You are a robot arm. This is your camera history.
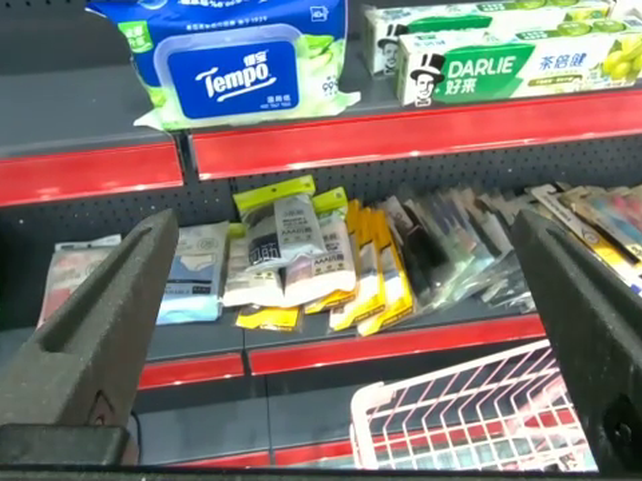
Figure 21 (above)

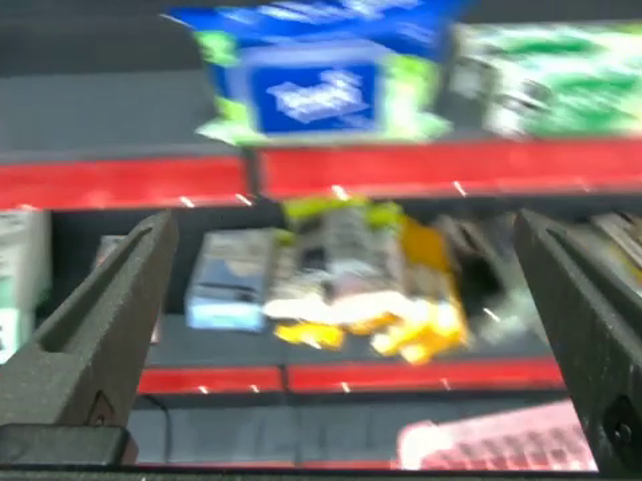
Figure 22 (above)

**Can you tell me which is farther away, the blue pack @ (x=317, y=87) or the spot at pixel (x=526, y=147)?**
The spot at pixel (x=526, y=147).

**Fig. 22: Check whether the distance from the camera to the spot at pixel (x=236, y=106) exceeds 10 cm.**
Yes.

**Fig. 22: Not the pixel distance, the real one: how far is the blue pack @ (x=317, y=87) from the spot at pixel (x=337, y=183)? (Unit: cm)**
Approximately 8.6 cm.

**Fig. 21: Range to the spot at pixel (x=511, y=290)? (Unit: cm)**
Approximately 71.4 cm.

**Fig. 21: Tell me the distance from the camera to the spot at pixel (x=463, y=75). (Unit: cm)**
Approximately 38.6 cm.

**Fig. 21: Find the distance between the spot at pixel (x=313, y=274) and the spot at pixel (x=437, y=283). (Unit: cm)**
Approximately 20.0 cm.

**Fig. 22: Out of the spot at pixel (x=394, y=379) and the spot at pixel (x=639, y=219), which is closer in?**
The spot at pixel (x=394, y=379).

